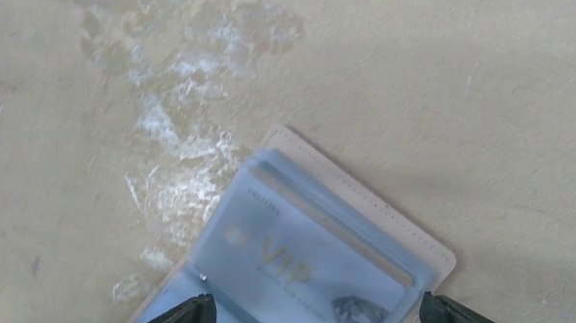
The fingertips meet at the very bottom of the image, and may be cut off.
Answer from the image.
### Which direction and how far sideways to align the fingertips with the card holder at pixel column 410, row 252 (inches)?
right by 1.6 inches

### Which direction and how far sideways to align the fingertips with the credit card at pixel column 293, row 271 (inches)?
left by 0.4 inches

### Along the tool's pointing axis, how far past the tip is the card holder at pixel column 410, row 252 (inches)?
1.7 inches

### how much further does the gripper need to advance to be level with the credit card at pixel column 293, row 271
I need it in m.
0.046 meters

